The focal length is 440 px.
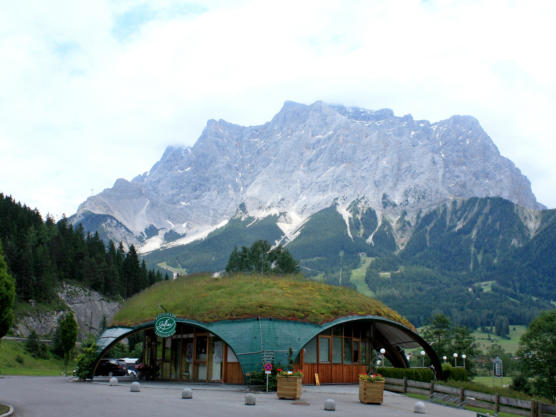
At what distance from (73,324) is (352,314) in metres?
32.3

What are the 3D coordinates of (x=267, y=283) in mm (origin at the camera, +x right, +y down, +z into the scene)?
(-727, 5143, 29818)

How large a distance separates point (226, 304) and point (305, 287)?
647 cm

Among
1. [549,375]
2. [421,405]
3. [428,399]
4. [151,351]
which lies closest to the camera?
[421,405]

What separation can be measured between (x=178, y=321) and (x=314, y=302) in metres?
8.36

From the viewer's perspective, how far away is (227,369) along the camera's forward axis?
25.1 meters

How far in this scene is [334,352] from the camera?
89.4 feet

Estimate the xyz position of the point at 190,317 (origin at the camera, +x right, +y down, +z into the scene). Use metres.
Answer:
(-5.15, 6.40, 25.58)

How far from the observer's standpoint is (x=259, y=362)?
926 inches

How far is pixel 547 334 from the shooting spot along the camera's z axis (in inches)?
2245

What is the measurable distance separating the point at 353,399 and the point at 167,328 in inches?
445

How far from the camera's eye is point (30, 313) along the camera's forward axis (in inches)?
2666

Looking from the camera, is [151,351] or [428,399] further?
[151,351]

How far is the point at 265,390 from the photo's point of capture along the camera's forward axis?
2236 cm

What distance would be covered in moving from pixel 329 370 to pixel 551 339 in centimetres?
4217

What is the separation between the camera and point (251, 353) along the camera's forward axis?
2375cm

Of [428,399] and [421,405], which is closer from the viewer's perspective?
[421,405]

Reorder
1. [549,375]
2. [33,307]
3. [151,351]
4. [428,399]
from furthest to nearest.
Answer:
1. [33,307]
2. [549,375]
3. [151,351]
4. [428,399]

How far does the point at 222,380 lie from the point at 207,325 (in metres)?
3.32

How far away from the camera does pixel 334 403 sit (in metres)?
15.7

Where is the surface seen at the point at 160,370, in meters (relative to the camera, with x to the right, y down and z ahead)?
(-7.70, 10.68, 28.66)

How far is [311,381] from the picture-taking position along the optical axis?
2556cm

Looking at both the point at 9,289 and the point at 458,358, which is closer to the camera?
the point at 9,289
